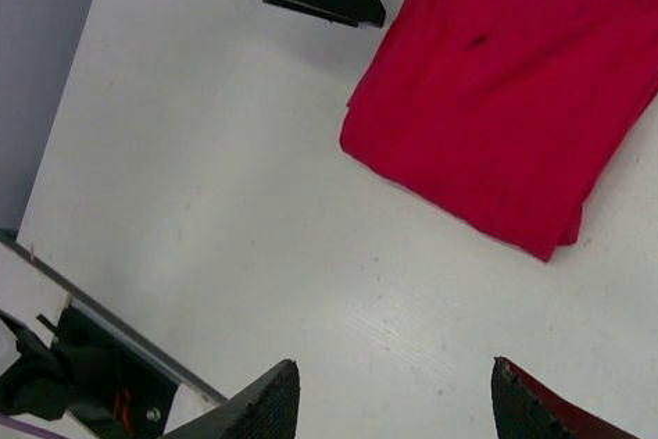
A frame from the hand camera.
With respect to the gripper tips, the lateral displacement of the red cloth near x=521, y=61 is nine centimetres right.
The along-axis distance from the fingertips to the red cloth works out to twenty-nine centimetres.
